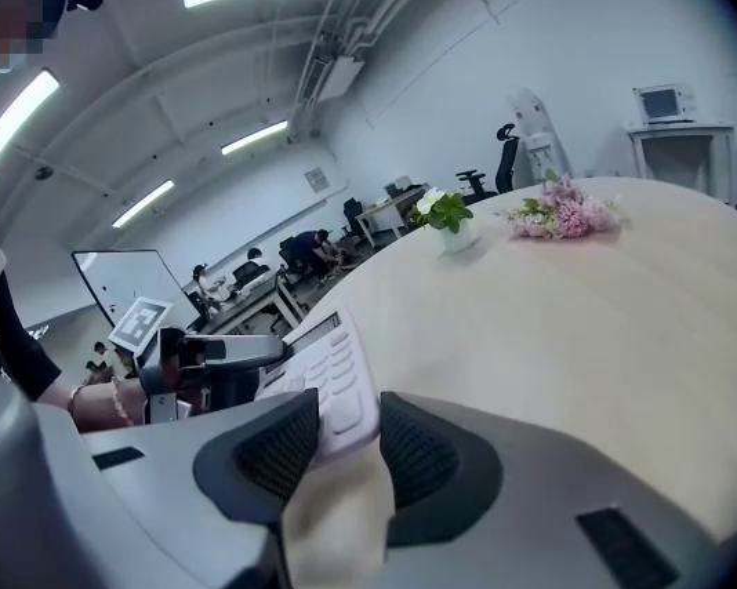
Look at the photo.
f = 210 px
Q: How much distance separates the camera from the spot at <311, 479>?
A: That's 17.7 cm.
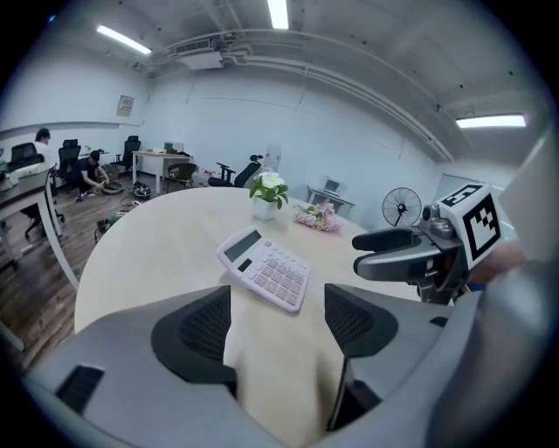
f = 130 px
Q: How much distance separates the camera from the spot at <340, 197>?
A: That's 238.0 cm.
